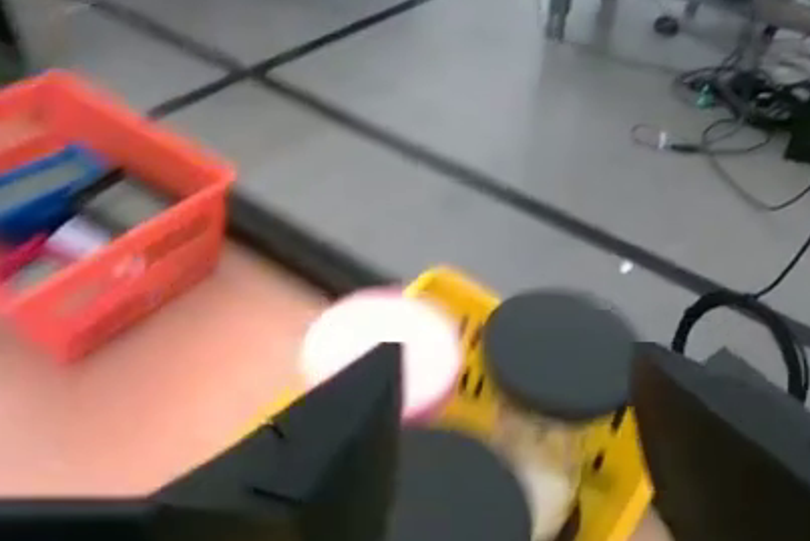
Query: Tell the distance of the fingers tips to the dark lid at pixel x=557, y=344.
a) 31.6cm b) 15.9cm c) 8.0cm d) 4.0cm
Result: c
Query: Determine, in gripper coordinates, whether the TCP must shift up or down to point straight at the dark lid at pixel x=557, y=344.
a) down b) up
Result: a
